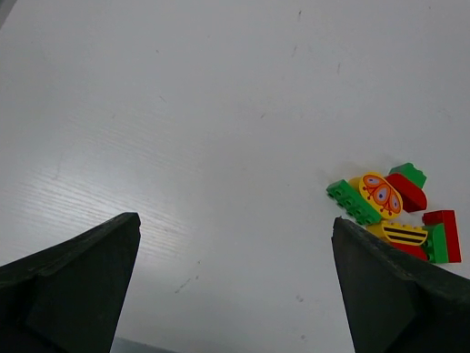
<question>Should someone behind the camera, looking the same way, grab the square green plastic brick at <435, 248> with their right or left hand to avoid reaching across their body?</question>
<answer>right</answer>
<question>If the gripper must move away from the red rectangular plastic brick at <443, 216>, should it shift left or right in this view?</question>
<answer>left</answer>
